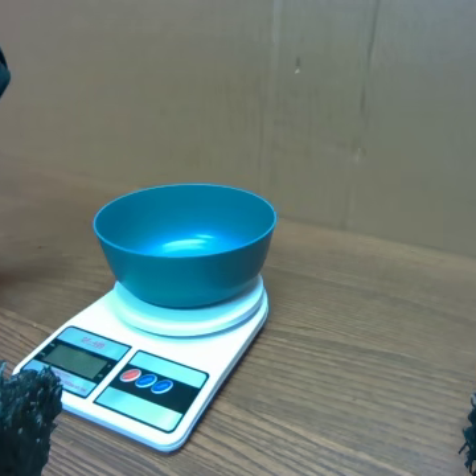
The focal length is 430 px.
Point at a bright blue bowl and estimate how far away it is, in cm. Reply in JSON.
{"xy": [184, 232], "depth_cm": 47.8}
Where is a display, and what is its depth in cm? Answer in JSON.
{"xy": [66, 357], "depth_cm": 34.2}
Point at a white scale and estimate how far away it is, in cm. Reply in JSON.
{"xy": [143, 357], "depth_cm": 34.2}
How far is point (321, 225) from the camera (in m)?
0.663
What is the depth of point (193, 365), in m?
0.336
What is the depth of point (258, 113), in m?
0.643
